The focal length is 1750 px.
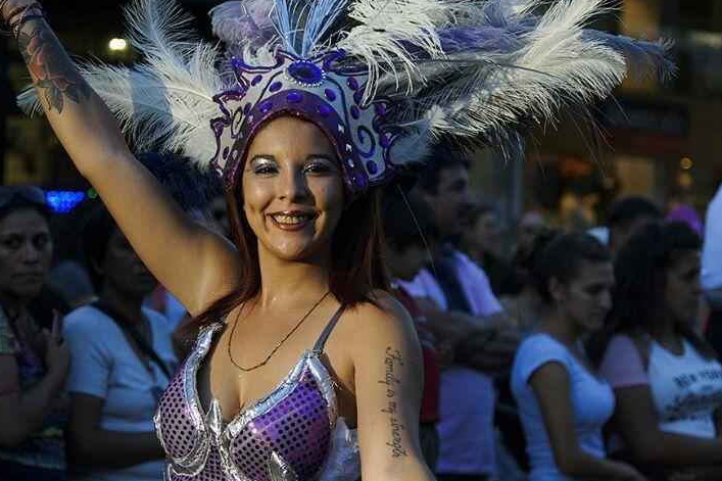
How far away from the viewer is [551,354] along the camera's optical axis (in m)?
6.19

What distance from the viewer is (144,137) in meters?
4.16

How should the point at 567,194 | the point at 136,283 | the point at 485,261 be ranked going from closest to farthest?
1. the point at 136,283
2. the point at 485,261
3. the point at 567,194

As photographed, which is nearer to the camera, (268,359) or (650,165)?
(268,359)

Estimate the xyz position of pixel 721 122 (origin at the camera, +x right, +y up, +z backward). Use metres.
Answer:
(4.11, 1.35, -20.32)

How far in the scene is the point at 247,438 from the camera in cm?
349

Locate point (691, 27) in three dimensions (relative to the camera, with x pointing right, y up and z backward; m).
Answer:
(3.69, 2.38, -19.92)

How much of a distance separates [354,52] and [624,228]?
5.92 meters

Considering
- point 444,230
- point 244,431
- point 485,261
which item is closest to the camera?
point 244,431

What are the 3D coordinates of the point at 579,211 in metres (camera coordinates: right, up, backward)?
(2.09, 0.27, -16.95)

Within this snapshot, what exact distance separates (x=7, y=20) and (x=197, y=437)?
1.03m

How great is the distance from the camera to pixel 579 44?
3.86 metres

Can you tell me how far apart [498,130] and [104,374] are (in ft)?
7.00

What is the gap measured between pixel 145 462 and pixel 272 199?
2229mm

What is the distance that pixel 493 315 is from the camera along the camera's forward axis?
7414 mm

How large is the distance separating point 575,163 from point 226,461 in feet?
47.5

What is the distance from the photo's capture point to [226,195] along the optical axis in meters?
3.85

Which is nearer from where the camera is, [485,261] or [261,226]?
[261,226]

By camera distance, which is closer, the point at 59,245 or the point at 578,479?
the point at 578,479

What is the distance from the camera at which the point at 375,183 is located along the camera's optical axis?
371 cm

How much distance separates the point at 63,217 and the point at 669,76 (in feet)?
14.2

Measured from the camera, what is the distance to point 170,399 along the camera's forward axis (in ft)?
12.0

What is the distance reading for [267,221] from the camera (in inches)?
143
